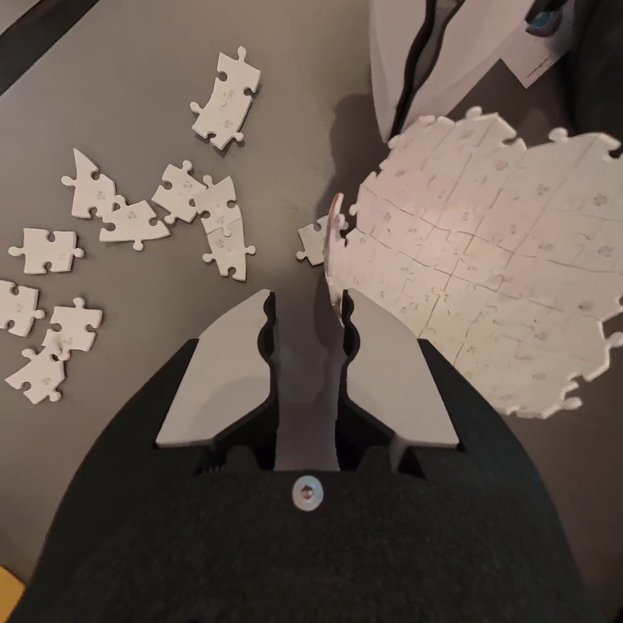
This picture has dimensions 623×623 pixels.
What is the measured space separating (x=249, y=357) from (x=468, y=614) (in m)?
0.07

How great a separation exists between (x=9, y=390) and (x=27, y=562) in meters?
0.11

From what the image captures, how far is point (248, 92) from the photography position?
177mm

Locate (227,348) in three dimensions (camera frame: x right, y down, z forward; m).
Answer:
(-0.028, 0.013, 0.088)

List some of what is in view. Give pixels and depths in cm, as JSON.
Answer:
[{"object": "half-shell", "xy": [489, 269], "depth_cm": 15.3}]

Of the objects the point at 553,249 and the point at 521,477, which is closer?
the point at 521,477

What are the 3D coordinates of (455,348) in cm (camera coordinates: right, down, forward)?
(8.2, 2.1, 15.0)

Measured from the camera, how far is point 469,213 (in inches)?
5.89

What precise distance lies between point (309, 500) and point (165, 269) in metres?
0.17

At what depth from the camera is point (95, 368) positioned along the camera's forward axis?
169mm

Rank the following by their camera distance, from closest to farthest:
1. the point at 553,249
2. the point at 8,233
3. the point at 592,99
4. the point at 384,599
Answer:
the point at 384,599 < the point at 553,249 < the point at 8,233 < the point at 592,99

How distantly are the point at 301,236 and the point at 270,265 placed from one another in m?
0.03

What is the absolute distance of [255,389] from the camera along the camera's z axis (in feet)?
0.24

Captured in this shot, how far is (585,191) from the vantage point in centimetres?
11.8

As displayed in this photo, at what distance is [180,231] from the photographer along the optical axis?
174 mm

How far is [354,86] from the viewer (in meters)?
0.18

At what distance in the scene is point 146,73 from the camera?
0.559 feet

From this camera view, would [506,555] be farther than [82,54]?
No
